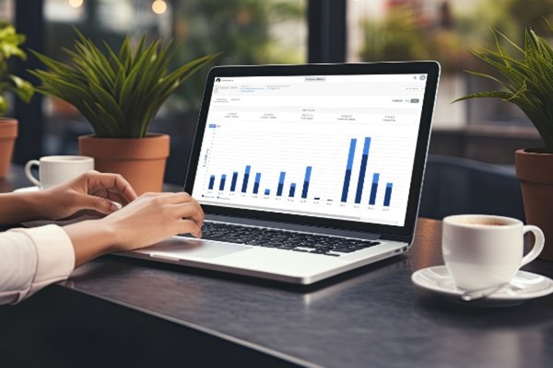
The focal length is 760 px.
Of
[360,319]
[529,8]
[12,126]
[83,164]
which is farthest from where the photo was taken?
[529,8]

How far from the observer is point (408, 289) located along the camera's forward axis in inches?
33.4

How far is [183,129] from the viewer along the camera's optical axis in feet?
10.3

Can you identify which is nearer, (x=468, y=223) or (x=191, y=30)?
(x=468, y=223)

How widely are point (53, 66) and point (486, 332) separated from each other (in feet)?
3.46

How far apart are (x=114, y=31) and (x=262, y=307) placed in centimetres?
273

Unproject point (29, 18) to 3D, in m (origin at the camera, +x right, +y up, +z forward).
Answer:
(-1.02, 0.68, 3.14)

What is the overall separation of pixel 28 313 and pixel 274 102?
50cm

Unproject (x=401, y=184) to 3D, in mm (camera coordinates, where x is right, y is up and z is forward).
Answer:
(170, -1, 1037)

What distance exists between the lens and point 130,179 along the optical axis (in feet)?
4.71

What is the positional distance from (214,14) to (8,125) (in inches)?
53.5

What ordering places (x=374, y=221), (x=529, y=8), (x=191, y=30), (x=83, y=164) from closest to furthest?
(x=374, y=221) → (x=83, y=164) → (x=529, y=8) → (x=191, y=30)

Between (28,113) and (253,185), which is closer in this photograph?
(253,185)

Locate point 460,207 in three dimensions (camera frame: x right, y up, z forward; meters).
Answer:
(0.48, -0.06, 2.01)

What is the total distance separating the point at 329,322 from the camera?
2.39ft

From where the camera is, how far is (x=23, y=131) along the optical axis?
322 centimetres

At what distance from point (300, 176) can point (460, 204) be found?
3.25ft

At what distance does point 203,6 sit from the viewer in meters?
3.10

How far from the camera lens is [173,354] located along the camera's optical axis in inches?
39.4

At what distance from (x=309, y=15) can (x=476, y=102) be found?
71cm

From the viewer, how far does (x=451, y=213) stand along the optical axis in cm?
202

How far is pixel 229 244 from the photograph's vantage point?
39.9 inches
